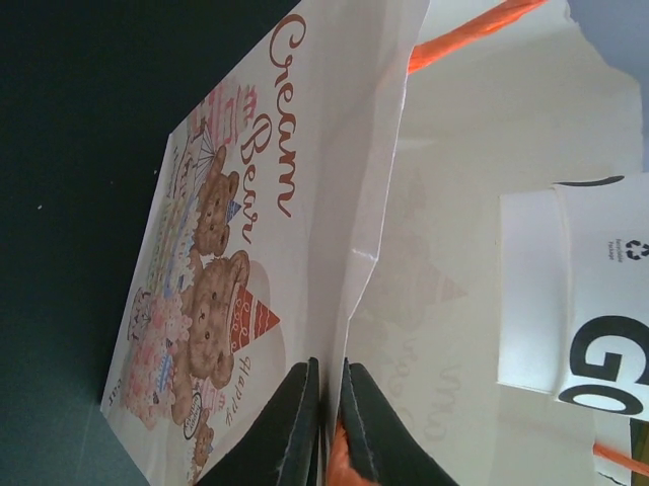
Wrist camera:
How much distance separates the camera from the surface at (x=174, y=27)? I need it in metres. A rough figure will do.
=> 0.31
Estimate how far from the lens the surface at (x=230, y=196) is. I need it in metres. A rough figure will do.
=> 0.17
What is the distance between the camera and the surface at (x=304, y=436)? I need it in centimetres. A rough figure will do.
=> 7
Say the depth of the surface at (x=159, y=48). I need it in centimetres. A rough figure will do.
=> 31
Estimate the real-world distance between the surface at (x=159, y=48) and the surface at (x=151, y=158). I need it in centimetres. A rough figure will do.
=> 9
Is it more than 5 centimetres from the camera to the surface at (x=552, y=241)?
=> Yes
